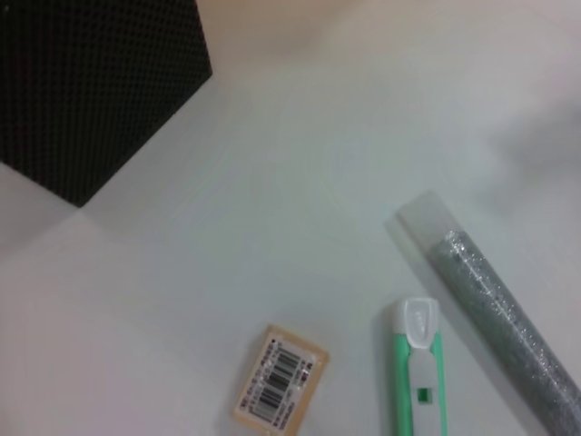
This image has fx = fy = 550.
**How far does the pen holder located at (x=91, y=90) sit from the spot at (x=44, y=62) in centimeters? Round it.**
2 centimetres

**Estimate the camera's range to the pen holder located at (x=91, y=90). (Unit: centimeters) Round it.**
15 centimetres

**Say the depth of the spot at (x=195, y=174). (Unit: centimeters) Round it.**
20 centimetres

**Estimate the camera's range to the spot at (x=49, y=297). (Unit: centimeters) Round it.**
19 centimetres

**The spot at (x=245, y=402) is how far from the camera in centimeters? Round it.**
18 centimetres

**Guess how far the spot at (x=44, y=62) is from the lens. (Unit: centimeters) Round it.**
13 centimetres

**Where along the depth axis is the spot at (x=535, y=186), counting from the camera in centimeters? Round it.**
21 centimetres

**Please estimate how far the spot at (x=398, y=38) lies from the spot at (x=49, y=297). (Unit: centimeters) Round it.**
16 centimetres

